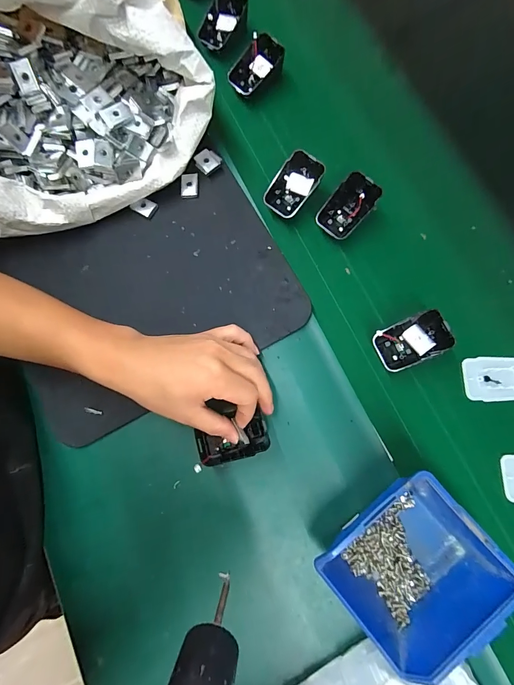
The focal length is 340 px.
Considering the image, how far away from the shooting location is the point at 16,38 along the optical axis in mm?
346

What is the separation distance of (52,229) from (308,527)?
41.9cm

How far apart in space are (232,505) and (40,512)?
0.196 meters

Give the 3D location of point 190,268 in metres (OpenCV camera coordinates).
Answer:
(-0.076, -0.083, 0.386)

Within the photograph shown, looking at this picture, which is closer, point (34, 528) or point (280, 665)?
point (280, 665)

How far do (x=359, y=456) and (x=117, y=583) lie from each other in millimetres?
263

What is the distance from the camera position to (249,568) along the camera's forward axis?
32.9cm

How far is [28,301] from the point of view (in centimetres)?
29.8

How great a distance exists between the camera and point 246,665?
30.4 centimetres

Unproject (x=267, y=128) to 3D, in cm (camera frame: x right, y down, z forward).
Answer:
(1.4, -27.5, 43.8)

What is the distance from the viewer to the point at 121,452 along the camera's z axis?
352mm

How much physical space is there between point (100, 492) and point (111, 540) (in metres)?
0.046

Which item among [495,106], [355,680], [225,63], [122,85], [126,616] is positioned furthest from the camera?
[495,106]

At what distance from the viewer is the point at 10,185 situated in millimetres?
344

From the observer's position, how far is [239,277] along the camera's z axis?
0.379 m

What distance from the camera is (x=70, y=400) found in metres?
0.356

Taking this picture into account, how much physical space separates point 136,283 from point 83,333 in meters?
0.112

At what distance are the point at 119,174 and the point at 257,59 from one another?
23.7 centimetres

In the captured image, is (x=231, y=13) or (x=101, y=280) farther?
(x=231, y=13)

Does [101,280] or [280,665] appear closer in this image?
[280,665]

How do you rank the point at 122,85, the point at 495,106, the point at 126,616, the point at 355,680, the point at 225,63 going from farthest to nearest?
the point at 495,106 → the point at 225,63 → the point at 122,85 → the point at 126,616 → the point at 355,680

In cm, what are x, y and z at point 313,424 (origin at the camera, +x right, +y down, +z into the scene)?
(5.8, 8.4, 34.6)

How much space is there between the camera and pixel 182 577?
1.079ft
